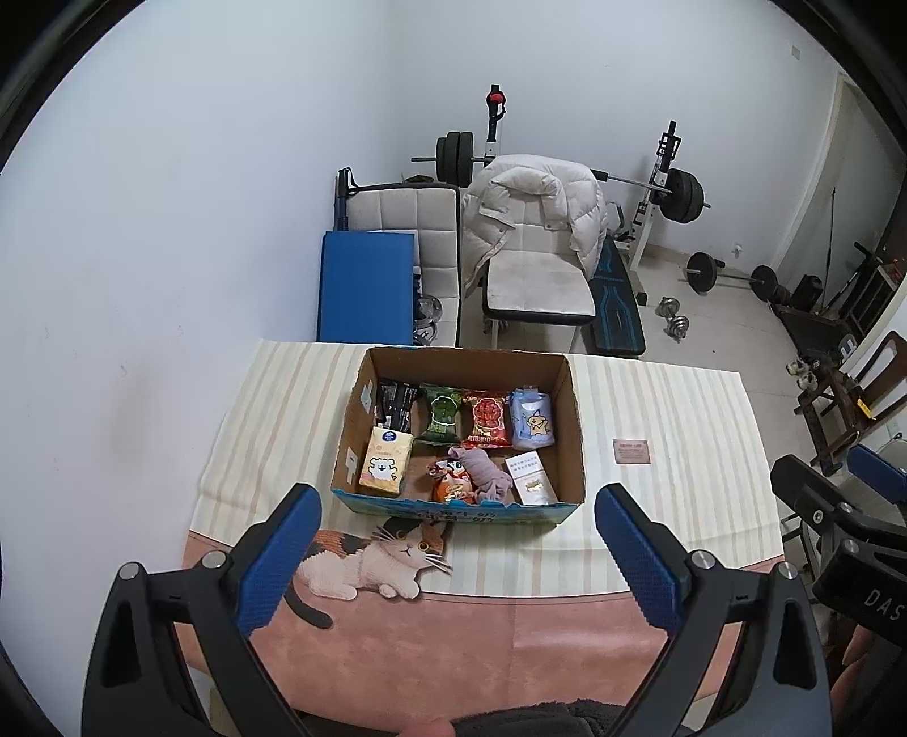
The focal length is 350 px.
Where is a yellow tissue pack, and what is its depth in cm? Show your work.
Position in the image: (386, 462)
Opposite edges: (365, 454), (406, 466)
Size in pixels = sqrt((406 - 365)^2 + (466 - 454)^2) = 43 px
Actual size ≈ 6.6 cm
Distance from the camera = focal length * actual size / size in pixels = 350 * 6.6 / 43 = 53.7 cm
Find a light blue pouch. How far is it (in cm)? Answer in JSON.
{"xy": [532, 418], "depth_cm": 57.1}
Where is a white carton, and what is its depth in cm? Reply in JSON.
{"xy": [530, 479], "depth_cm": 52.2}
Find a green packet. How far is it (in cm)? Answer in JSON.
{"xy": [441, 414], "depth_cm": 55.8}
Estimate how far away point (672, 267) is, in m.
2.149
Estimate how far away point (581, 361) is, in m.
0.690
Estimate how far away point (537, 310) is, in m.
1.220
